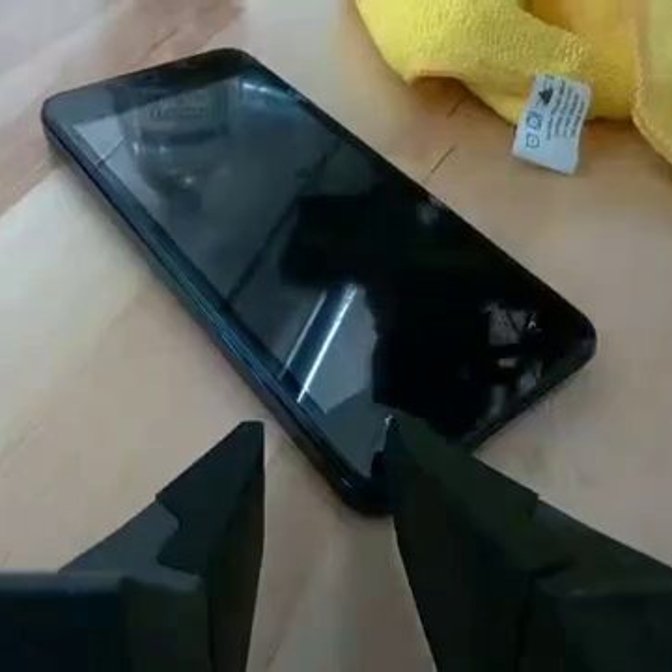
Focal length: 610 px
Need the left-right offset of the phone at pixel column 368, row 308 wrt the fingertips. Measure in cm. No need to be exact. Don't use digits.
One centimetre right.
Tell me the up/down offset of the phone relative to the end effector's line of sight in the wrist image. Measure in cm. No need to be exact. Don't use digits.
Two centimetres up.
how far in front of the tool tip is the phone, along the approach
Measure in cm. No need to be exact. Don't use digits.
Three centimetres.
